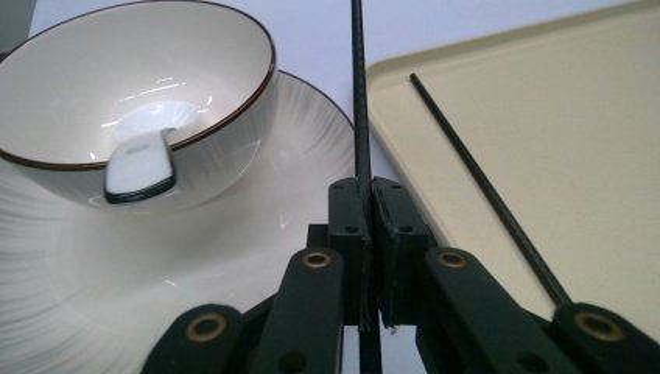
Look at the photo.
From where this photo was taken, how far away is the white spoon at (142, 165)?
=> 89 millimeters.
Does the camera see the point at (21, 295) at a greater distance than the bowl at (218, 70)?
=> No.
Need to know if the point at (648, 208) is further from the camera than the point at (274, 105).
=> Yes.
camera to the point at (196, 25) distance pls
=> 175 millimeters.
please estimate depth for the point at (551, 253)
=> 164 millimeters.
